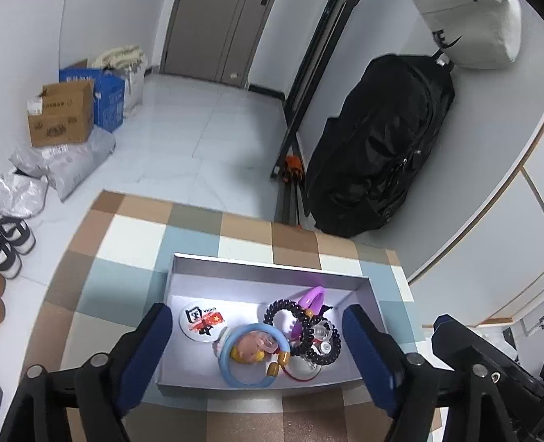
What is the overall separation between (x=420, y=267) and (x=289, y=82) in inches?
87.21

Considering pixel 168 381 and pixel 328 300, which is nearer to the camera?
pixel 168 381

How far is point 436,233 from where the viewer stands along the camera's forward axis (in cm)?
40.5

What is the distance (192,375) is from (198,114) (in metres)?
1.58

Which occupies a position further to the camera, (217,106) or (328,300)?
(217,106)

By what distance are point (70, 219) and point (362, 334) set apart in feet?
3.00

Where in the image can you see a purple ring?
[312, 300]

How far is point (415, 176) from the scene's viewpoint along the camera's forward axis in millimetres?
449

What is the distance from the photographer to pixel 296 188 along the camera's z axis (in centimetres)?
113.7

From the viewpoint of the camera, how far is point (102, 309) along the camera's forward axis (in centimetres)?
17.4

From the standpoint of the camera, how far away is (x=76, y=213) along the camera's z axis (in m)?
0.68

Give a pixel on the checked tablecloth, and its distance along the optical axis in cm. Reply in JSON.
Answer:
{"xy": [125, 251], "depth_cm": 22.4}

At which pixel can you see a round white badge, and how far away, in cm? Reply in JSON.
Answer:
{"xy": [202, 319], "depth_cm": 20.2}

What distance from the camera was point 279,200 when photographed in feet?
3.55

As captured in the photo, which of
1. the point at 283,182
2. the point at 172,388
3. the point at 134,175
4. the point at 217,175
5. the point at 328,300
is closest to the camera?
the point at 172,388

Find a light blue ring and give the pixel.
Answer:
(252, 355)

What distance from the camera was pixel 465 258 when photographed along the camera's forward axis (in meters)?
0.42

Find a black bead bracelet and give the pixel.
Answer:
[320, 343]

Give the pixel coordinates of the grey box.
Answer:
(269,263)

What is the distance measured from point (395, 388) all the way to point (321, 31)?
2199mm

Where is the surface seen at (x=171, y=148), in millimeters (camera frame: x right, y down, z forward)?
(-477, -360, 1116)

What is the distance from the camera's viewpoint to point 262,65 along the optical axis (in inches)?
79.29

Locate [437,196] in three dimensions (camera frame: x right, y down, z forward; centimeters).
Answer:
(32.4, -5.6, 41.7)
